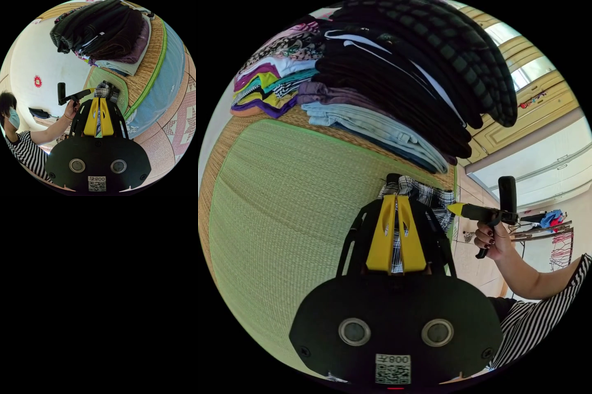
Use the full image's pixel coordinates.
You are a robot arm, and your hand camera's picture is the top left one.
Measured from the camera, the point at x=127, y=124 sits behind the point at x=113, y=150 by 12.9 centimeters.
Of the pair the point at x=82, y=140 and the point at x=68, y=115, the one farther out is the point at x=68, y=115.
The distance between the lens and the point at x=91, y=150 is 3.9 centimeters.
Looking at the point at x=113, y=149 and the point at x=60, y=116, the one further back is the point at x=60, y=116.
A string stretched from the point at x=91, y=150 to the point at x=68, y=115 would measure 28.0 centimeters.
